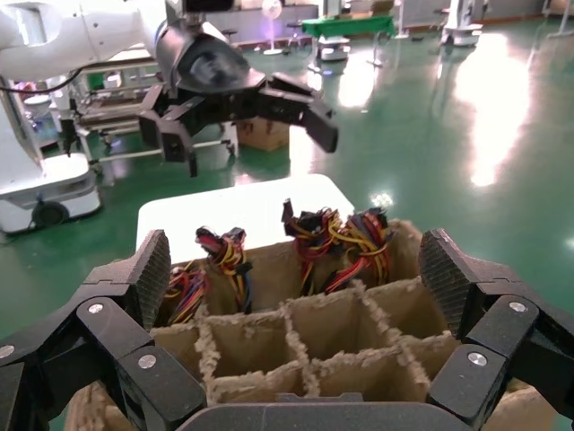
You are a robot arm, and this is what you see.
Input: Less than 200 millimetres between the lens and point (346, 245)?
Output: No
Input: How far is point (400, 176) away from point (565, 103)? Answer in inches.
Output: distance from point (400, 176) to point (565, 103) is roughly 93.2 inches
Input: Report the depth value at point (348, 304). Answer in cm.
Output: The camera is separated from point (348, 304) by 45.0 centimetres.
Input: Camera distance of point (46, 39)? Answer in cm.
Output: Measured from the camera, point (46, 39) is 48.9 centimetres away.
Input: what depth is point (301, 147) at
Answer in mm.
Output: The depth of point (301, 147) is 3323 millimetres.
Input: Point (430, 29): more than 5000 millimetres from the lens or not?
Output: Yes
